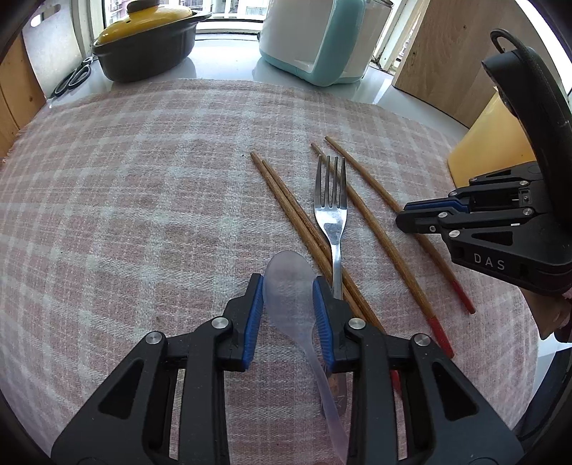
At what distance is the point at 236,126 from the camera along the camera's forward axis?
17.9 cm

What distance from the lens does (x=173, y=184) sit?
14.3 centimetres

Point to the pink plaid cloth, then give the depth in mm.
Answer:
[143,215], 128 mm

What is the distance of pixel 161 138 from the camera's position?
158 millimetres

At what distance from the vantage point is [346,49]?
16.3cm

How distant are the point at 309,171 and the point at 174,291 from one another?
0.130m

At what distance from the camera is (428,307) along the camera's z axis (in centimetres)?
13.6

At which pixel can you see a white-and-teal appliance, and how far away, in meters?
(314,39), 0.181 meters

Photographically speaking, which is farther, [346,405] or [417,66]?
[417,66]

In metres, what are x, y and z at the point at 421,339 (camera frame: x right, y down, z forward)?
(0.048, 0.041, 0.061)

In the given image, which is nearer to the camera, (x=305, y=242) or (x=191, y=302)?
(x=191, y=302)

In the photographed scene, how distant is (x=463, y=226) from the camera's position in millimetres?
99

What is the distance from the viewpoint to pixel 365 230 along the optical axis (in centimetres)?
15.7

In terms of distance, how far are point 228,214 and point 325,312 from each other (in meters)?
0.089

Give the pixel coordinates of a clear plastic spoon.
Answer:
[291,286]

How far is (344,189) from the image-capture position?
165 millimetres

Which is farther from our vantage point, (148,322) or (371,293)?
(371,293)

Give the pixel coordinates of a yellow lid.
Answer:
(144, 21)

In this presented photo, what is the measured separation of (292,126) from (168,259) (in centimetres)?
15.5

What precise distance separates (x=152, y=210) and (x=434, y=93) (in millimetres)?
495

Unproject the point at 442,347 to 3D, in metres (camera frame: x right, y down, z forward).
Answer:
(0.126, 0.098, 0.124)

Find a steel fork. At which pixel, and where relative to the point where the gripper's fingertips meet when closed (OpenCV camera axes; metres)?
[334,218], offset (0.033, -0.040, 0.021)
